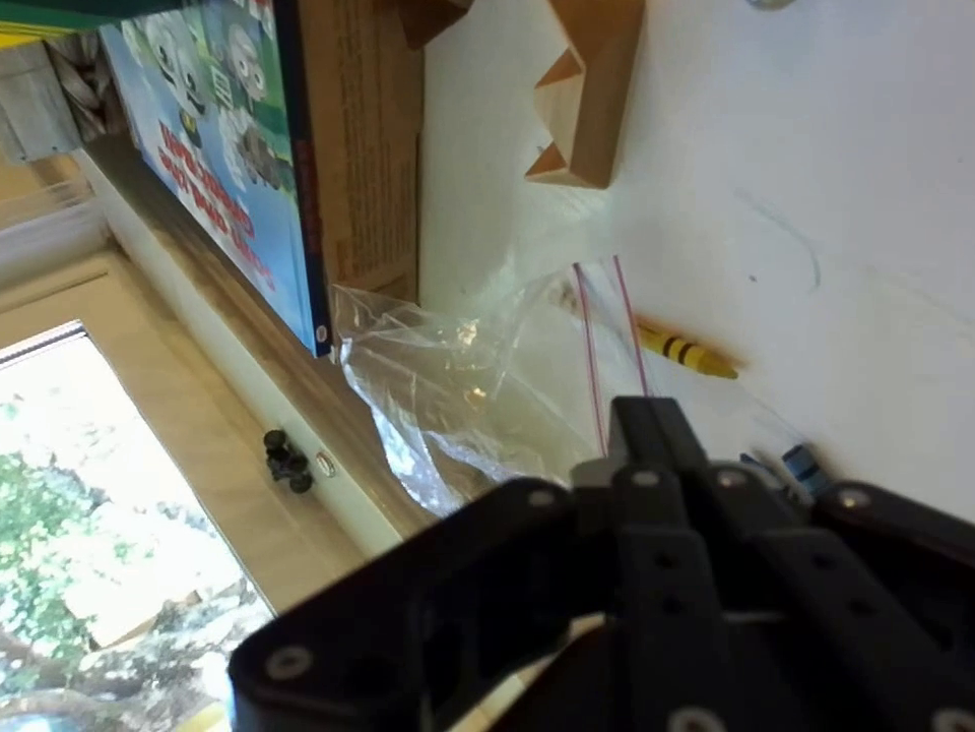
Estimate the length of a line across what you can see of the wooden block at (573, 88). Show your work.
Real size ≈ 2.8 cm
Opposite edges: (537, 83), (627, 96)
Apparent size = √((627 − 537)² + (96 − 83)²) = 91 px
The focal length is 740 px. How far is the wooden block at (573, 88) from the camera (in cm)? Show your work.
Depth = focal length × real size ÷ apparent size = 740 × 2.8 ÷ 91 = 22.8 cm
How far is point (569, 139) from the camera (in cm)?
22.9
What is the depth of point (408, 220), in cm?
35.6
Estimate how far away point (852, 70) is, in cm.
17.5
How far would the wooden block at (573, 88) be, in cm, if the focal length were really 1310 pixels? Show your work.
Depth = focal length × real size ÷ apparent size = 1310 × 2.8 ÷ 91 = 40.3 cm
